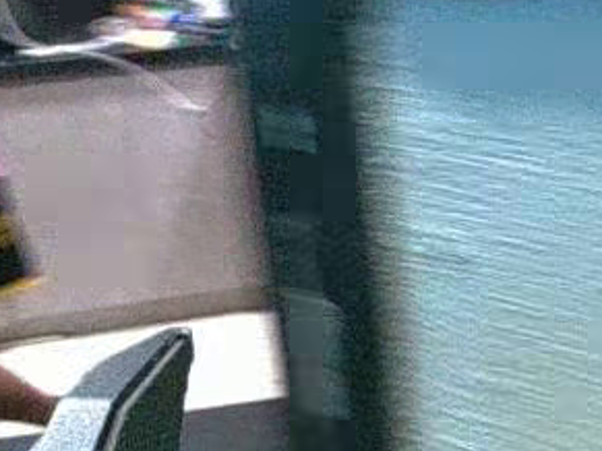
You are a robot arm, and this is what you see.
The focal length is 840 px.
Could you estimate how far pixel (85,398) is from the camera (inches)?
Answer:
about 3.5 inches
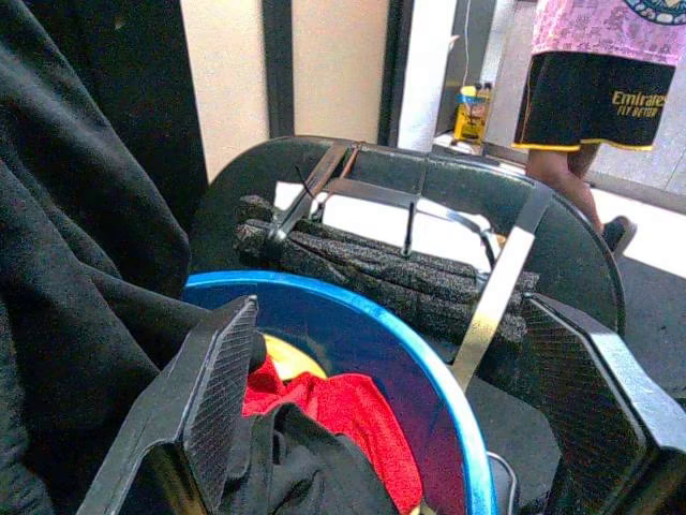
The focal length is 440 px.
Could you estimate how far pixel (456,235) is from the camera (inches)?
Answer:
about 13.1 inches
